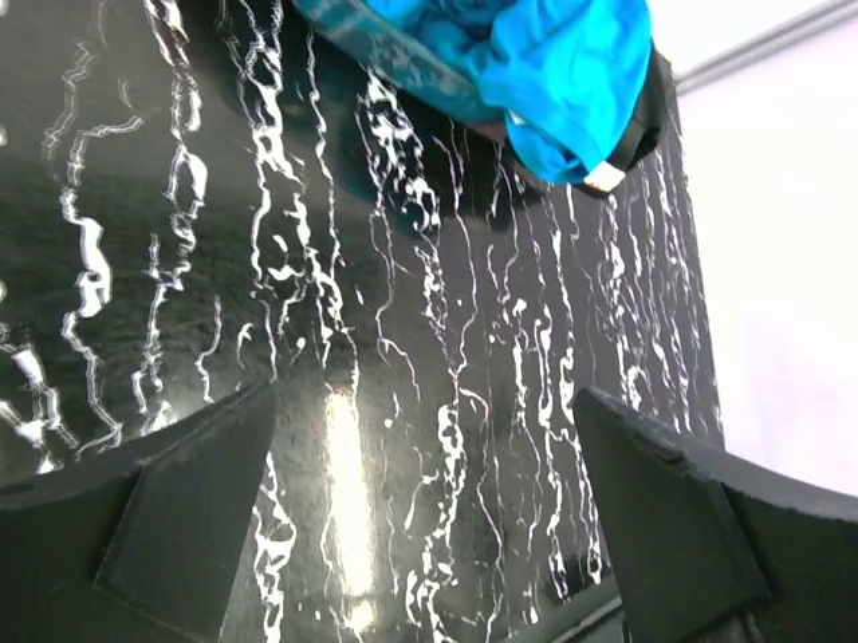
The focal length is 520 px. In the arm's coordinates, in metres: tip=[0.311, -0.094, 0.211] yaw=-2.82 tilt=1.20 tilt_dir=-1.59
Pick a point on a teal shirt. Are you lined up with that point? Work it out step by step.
Teal shirt: pixel (536, 60)
Going straight down, the gripper lands at: (191, 412)
Gap right in the picture ~ 0.156 m
Gap up in the picture ~ 0.239 m
Picture right, in the arm's axes = (cos(yaw), sin(yaw)) = (cos(-2.82), sin(-2.82)) = (-0.949, -0.316)
Picture up, in the arm's axes = (-sin(yaw), cos(yaw)) = (0.316, -0.949)
Move = gap right * picture right + gap up * picture up = 0.156 * (-0.949, -0.316) + 0.239 * (0.316, -0.949) = (-0.073, -0.276) m
New position = tip + move = (0.311, -0.094) + (-0.073, -0.276) = (0.238, -0.370) m
Length of the move = sqrt((-0.073)**2 + (-0.276)**2) = 0.285 m
Lined up (within 0.02 m)? 0.285 >= 0.02, so no
